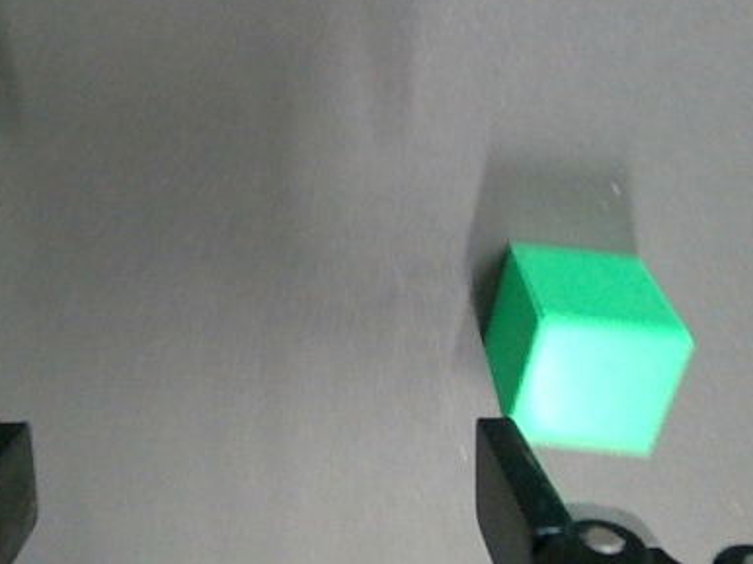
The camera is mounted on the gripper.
### can u tell if the green cube is left or right of gripper
Confirmed: right.

### As viewed from the wrist camera, by how much is the green cube above or below the gripper's line?
Move 26 mm up.

